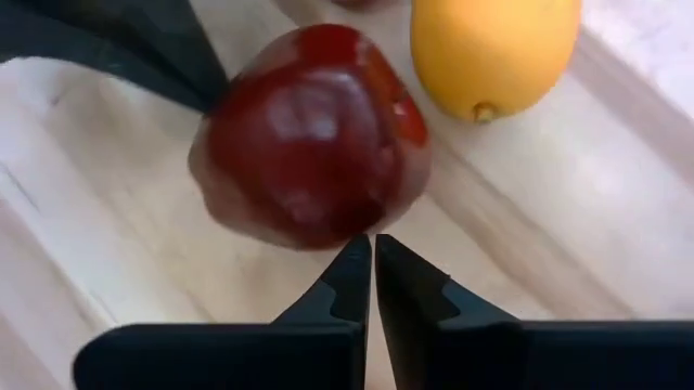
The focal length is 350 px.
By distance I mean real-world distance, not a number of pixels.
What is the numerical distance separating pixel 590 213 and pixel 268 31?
169mm

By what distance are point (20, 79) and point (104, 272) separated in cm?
11.7

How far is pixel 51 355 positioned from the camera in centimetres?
18.9

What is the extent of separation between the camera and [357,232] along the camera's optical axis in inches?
4.80

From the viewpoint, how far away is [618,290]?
0.149 m

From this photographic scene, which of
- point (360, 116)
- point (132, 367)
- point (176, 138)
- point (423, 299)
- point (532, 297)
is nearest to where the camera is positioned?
point (132, 367)

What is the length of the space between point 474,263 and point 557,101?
80mm

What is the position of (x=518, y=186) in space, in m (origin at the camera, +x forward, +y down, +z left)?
(0.155, -0.003, -0.076)

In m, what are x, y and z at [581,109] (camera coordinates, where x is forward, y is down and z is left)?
(0.152, -0.036, -0.102)

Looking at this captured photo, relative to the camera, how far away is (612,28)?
0.150 metres

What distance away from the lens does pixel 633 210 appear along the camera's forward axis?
14.9 centimetres

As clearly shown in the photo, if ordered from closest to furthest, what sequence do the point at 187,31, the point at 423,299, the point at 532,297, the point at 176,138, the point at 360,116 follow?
the point at 423,299, the point at 360,116, the point at 187,31, the point at 532,297, the point at 176,138

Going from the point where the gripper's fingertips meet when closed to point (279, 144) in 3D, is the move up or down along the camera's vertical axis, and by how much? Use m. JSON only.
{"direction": "up", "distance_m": 0.033}

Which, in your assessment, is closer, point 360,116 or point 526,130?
point 360,116

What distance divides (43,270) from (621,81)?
0.299m

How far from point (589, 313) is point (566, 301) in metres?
0.011

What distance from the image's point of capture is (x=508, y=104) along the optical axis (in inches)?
4.66

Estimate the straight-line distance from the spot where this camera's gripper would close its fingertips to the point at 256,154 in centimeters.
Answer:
4.9

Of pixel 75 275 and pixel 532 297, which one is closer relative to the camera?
pixel 532 297

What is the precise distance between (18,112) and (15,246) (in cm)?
7.4

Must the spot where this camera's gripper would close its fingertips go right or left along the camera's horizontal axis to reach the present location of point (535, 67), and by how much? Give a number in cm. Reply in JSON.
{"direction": "right", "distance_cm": 4.9}

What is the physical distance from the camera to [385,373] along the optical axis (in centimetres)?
16.4

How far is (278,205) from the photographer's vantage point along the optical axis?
11.3 cm

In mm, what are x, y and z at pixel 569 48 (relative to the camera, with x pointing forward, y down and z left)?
(112, -46, -72)

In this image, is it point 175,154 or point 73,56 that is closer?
point 73,56

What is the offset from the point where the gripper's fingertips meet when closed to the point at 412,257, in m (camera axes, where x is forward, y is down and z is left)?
(-0.022, -0.003, -0.006)

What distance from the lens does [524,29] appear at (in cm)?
10.5
